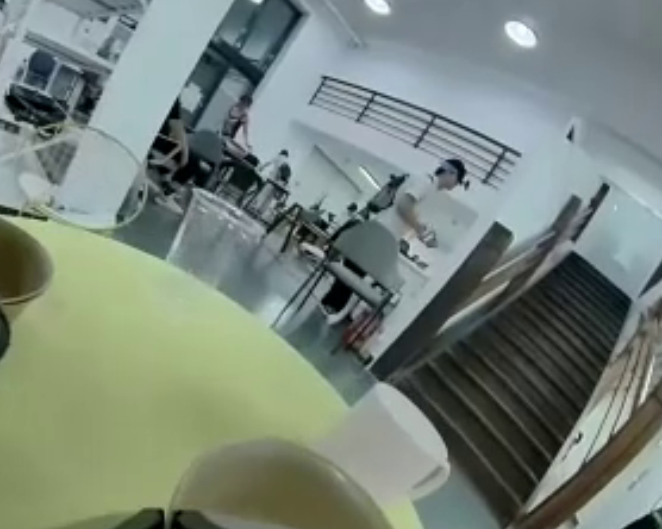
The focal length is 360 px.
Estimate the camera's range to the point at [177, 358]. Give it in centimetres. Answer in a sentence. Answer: From where the picture was taken, the point at [177, 358] is about 30.2 centimetres away.
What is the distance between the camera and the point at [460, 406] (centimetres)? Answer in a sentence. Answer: The estimated depth of the point at [460, 406] from the camera is 259.9 centimetres.
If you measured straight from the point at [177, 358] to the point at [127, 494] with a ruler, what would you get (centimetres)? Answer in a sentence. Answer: The 3D distance between the point at [177, 358] and the point at [127, 494] comes to 16.1 centimetres.
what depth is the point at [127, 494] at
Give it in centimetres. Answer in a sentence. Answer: Seen from the camera, the point at [127, 494] lies at a depth of 15.0 centimetres.
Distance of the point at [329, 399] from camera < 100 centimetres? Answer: Yep
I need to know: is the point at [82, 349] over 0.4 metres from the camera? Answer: Nope
